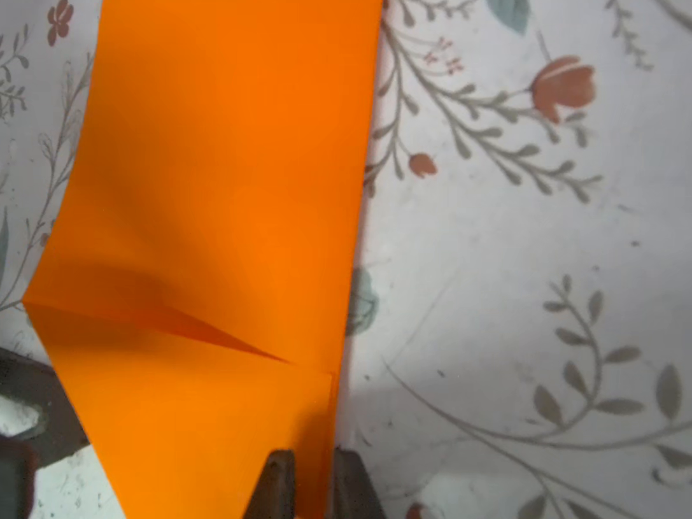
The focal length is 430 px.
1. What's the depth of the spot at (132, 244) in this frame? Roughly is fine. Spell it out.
One hundred twenty-five millimetres.
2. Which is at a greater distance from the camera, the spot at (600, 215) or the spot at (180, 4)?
The spot at (180, 4).
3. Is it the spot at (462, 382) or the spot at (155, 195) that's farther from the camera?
The spot at (155, 195).
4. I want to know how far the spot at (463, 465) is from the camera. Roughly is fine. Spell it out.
Ninety-three millimetres.
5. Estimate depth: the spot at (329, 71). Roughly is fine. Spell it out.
One hundred four millimetres.
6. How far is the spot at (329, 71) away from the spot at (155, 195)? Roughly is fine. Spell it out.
Sixty-one millimetres.
